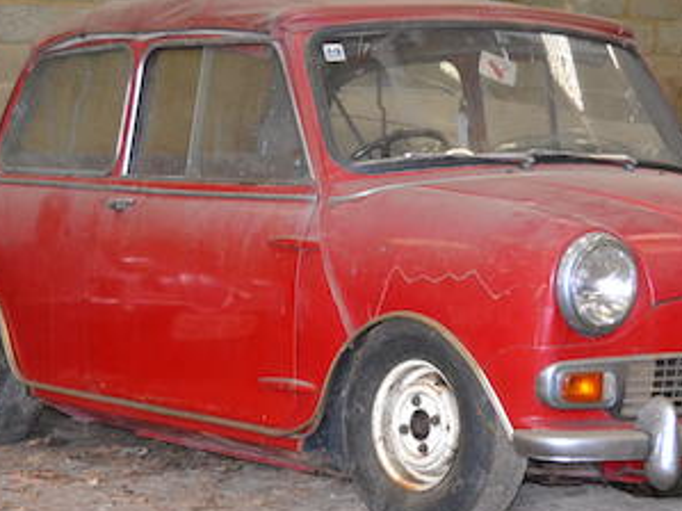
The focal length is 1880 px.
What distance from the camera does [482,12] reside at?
18.9 ft

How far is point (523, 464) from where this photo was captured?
4.75 metres

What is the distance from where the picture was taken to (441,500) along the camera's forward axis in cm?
487

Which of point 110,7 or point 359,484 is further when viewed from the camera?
point 110,7

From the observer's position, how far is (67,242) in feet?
20.4

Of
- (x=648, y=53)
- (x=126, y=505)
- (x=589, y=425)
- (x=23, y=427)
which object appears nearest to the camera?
(x=589, y=425)

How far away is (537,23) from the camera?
5.85 meters

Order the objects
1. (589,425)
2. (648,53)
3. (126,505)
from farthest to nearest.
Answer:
(648,53), (126,505), (589,425)

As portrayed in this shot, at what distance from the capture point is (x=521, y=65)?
573 centimetres

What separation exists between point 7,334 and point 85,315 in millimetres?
504

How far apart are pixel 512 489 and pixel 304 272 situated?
0.90 metres

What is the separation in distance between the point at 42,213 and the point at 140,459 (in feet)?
2.93

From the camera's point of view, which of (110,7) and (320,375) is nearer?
(320,375)

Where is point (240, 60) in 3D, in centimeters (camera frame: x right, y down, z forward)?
(-30, -59, 572)

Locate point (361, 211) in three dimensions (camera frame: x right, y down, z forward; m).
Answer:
(0.06, -0.12, 5.19)

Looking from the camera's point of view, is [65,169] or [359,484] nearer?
[359,484]

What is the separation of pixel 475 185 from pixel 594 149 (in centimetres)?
62

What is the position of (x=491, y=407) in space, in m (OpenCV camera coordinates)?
(0.38, 0.38, 4.72)

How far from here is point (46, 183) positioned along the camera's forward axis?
6.47 m

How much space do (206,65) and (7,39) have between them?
729cm

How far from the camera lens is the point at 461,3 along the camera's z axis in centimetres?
583

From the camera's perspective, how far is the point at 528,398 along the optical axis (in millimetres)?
4645

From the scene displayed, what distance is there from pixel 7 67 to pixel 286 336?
801 cm
